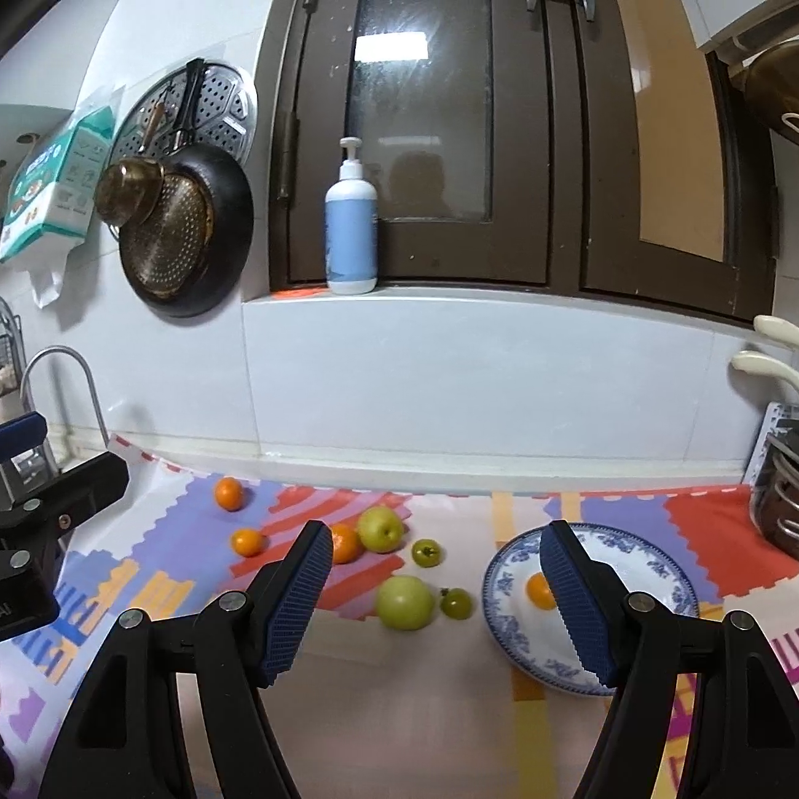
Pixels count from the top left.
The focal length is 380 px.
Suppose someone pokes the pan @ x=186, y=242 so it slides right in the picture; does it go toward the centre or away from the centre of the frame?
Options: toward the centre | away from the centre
toward the centre
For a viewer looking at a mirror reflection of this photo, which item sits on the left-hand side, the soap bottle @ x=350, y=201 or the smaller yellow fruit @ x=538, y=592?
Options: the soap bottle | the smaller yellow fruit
the smaller yellow fruit
